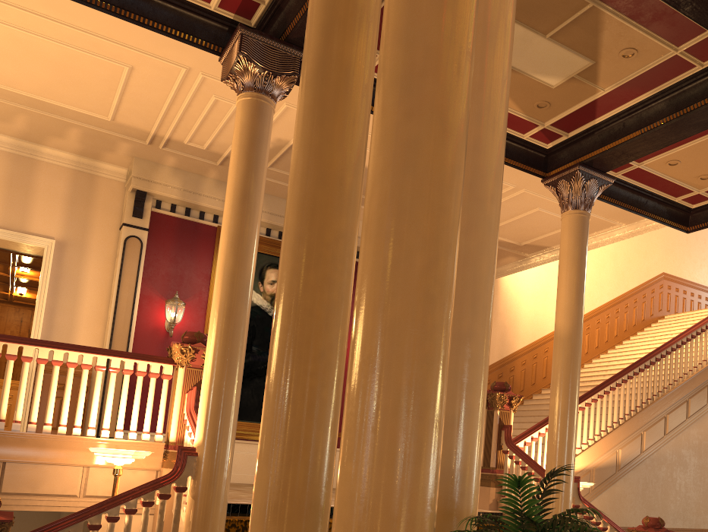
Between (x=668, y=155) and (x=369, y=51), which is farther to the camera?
(x=668, y=155)

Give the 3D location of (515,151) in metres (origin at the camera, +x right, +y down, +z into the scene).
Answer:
(2.03, -1.42, 8.61)

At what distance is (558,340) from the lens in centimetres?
802

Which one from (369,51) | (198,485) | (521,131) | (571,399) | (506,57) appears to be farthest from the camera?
(521,131)

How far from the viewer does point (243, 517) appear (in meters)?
6.62

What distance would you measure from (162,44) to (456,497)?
6375 mm

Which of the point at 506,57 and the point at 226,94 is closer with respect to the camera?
the point at 506,57

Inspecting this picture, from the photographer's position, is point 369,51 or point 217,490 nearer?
point 369,51

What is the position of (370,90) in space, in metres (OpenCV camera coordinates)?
(0.07, -0.82, 3.34)

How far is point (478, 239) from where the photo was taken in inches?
134

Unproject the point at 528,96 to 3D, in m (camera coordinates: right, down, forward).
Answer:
(1.92, -1.85, 7.65)

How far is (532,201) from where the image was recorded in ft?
34.9

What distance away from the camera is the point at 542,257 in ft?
42.5

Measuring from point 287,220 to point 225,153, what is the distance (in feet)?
24.1

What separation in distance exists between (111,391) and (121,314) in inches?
148

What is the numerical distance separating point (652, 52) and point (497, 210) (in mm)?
4205

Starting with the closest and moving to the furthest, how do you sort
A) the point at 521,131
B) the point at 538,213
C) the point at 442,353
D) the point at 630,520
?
the point at 442,353 < the point at 521,131 < the point at 630,520 < the point at 538,213

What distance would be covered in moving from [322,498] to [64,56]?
7127mm

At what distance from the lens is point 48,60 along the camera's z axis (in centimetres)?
834

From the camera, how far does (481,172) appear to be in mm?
3505

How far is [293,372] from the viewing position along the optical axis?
2841mm

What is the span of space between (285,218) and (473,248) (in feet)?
3.14

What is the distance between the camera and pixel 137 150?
410 inches
